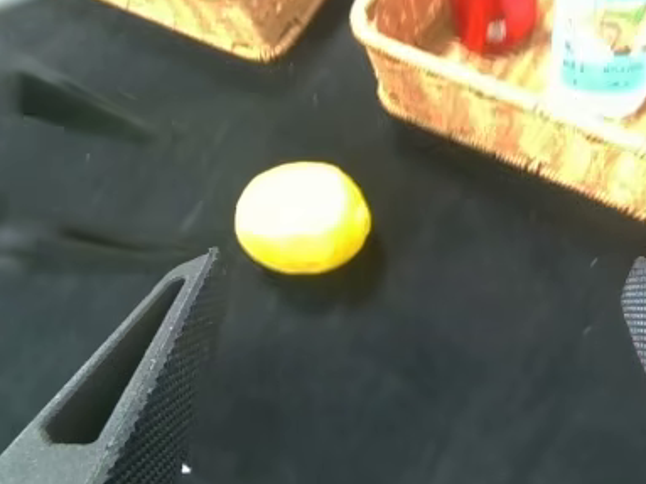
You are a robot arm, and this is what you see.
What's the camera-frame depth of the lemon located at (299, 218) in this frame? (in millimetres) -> 311
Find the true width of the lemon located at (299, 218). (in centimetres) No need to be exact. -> 8
